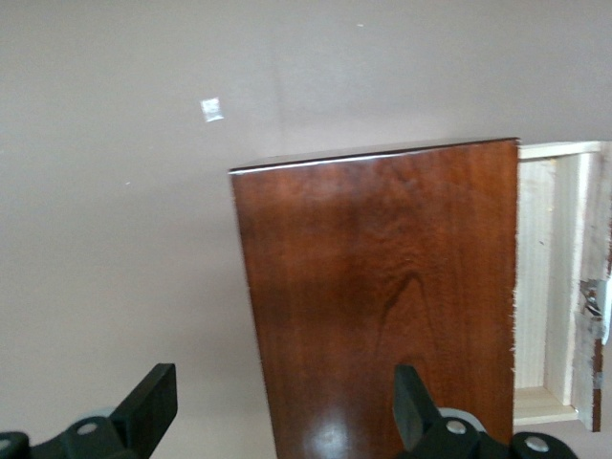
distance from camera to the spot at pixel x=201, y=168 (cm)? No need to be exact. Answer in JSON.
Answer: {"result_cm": 53}
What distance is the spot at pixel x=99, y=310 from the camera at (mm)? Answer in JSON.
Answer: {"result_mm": 591}
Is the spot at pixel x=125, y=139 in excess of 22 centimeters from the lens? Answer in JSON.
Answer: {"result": true}
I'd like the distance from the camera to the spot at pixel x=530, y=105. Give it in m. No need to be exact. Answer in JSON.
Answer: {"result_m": 0.51}
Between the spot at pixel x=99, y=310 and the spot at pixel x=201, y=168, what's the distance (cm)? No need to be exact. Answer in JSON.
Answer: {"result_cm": 29}
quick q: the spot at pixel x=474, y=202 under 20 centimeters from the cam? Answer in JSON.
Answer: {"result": false}
